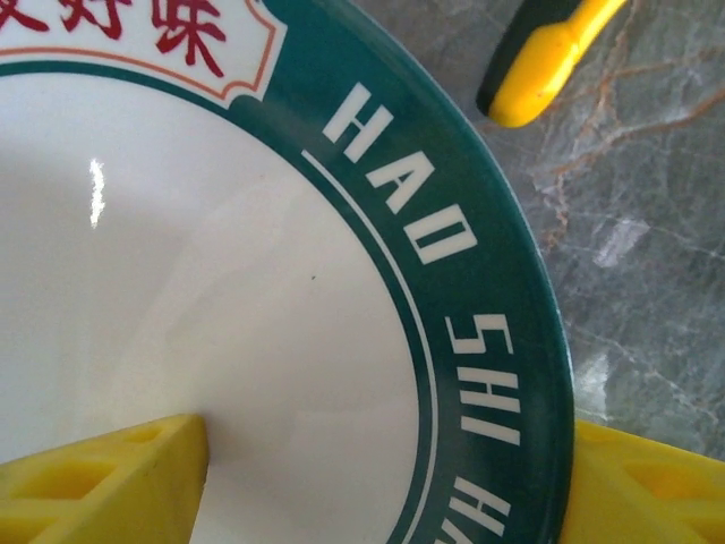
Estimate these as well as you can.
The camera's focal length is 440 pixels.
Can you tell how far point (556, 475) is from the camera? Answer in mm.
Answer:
about 78 millimeters
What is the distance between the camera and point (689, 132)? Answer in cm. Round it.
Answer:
about 8 centimeters
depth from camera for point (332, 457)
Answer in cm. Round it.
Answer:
about 9 centimeters
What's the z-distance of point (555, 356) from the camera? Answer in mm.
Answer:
about 72 millimeters
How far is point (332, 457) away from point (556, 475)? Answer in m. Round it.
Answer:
about 0.04 meters
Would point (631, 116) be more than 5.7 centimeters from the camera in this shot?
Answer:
yes
